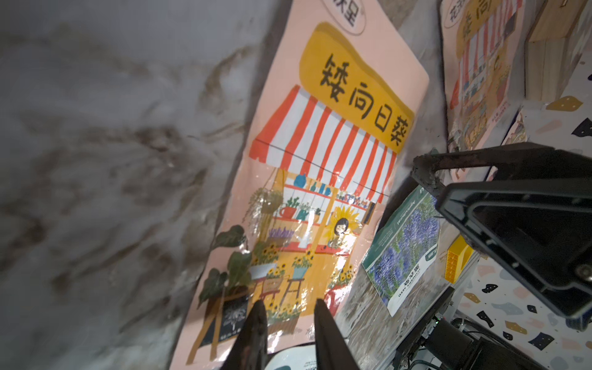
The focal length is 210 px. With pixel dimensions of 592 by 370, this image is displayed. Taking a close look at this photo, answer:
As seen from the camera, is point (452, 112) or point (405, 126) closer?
point (405, 126)

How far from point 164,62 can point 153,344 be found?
0.096m

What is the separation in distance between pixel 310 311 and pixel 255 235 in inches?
3.02

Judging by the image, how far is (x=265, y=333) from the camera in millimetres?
77

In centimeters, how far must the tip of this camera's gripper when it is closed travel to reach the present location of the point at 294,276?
2.1

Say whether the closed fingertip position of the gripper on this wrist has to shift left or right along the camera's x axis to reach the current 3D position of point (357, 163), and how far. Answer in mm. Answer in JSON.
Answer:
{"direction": "right", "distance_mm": 35}

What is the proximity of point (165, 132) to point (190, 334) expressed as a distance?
80 millimetres

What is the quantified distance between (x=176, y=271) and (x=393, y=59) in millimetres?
132

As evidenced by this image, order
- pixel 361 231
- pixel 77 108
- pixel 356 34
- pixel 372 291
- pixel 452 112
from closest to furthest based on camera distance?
pixel 77 108
pixel 356 34
pixel 361 231
pixel 452 112
pixel 372 291

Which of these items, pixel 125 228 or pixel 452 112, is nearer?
pixel 125 228

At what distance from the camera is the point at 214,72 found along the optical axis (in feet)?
0.209

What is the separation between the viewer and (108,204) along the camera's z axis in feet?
0.196

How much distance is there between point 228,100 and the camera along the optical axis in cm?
6.8

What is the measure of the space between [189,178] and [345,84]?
7.3 centimetres

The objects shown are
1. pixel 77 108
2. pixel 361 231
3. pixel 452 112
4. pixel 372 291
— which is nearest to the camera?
pixel 77 108

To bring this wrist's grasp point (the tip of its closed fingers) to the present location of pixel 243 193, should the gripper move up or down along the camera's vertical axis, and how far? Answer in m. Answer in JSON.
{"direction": "up", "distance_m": 0.050}

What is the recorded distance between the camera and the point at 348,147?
0.345ft

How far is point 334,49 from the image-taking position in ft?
0.269

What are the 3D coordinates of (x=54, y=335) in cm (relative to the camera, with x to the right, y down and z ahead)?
(-7.2, 4.0, 6.2)

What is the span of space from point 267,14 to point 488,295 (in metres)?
0.787

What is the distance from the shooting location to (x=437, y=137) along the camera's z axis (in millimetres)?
168

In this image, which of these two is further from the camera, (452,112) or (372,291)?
(372,291)

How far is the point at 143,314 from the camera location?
76 millimetres

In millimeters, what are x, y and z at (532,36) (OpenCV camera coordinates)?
(241, -147, 209)

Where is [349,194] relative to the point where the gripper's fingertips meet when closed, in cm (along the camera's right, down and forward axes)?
(3.3, -4.9, 2.4)

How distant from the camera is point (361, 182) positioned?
12.2 cm

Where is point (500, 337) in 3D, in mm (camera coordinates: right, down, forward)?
(554, 358, 549)
